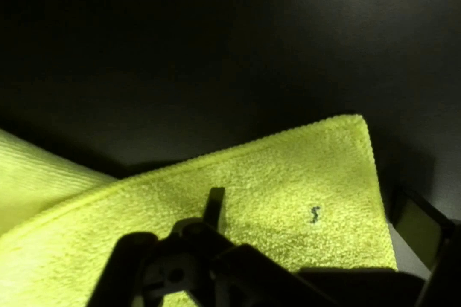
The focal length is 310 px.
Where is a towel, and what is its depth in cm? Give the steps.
Location: (296, 176)
Endpoints: (2, 235), (379, 190)
Size in pixels = √((379 − 2)² + (235 − 190)²) = 380 px
Real size ≈ 19.7 cm
Depth = focal length × real size ÷ size in pixels = 310 × 19.7 ÷ 380 = 16.1 cm
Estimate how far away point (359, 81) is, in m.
0.148
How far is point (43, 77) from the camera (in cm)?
16.1
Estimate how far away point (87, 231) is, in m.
0.163
